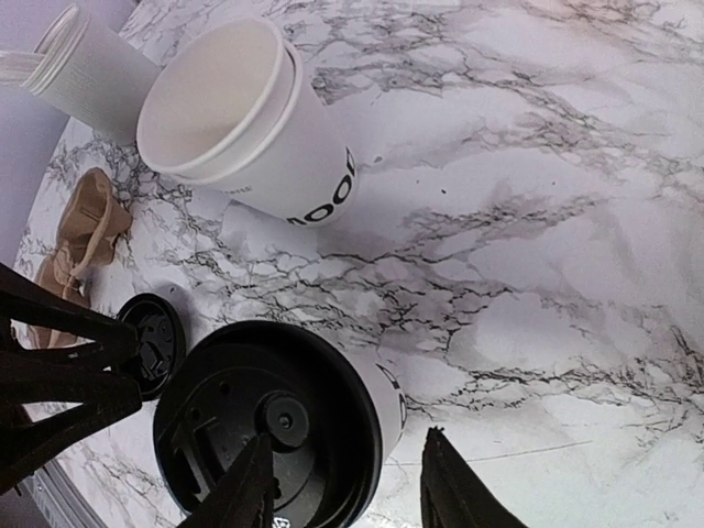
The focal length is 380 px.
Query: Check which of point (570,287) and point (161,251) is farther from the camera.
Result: point (161,251)
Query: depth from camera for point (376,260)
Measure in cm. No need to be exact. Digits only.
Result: 24
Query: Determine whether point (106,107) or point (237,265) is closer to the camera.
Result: point (237,265)
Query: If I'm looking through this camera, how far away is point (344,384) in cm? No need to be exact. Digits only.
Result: 12
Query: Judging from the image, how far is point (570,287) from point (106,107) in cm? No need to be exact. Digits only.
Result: 44
